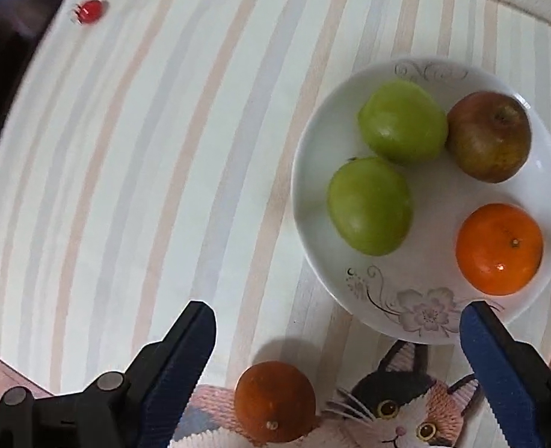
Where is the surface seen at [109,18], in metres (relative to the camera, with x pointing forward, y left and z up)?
(0.303, 0.176, 0.198)

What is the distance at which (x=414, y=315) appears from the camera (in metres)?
0.230

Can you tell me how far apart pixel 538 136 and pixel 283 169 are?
201mm

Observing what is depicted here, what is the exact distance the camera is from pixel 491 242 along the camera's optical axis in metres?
0.197

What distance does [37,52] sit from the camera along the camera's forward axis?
0.309m

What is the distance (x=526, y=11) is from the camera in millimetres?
267

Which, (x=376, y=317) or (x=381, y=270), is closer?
(x=376, y=317)

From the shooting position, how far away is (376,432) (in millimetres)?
238

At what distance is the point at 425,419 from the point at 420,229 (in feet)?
0.484

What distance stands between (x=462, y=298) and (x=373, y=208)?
10.2 centimetres

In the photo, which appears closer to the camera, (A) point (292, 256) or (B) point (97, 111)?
(A) point (292, 256)

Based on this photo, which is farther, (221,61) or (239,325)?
(221,61)

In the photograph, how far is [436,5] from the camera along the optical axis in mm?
274

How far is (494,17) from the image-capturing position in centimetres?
26.8

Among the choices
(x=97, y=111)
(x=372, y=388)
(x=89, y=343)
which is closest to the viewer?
(x=372, y=388)

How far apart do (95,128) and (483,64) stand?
1.134ft

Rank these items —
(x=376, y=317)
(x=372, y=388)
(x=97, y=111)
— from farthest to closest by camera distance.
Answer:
(x=97, y=111), (x=372, y=388), (x=376, y=317)

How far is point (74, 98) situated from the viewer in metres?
0.295

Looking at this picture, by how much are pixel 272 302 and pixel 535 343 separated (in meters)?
0.213

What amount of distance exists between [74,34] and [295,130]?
0.262 metres

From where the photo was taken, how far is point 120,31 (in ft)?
0.982

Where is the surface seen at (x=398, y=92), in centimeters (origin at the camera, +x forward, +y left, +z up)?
(20.9, -7.4, 8.1)

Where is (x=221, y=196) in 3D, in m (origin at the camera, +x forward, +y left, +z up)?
(0.271, 0.040, 0.020)
